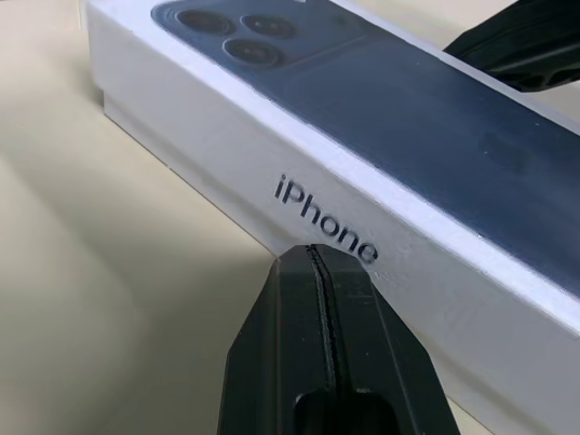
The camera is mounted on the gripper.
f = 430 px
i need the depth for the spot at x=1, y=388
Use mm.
82 millimetres
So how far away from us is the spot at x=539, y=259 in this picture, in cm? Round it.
9 centimetres
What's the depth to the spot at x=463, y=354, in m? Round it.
0.09 metres
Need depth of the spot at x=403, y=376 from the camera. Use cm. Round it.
6 centimetres
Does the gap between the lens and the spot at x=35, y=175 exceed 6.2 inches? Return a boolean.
false
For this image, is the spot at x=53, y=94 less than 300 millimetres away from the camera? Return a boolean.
true
